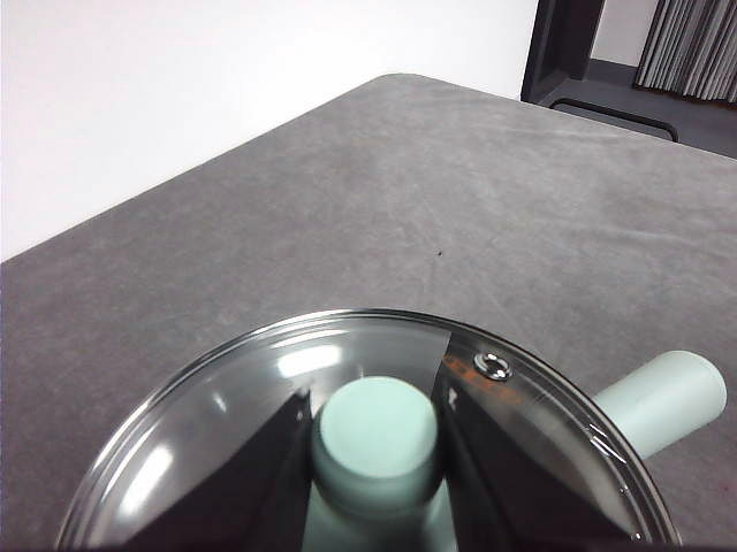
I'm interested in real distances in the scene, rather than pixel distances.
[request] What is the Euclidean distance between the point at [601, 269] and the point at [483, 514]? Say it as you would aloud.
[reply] forty-one centimetres
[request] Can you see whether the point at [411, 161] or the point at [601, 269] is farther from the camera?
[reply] the point at [411, 161]
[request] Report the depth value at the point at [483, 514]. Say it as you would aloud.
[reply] nine centimetres
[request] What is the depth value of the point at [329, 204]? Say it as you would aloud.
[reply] fifty-one centimetres
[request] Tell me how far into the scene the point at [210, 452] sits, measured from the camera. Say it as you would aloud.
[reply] sixteen centimetres
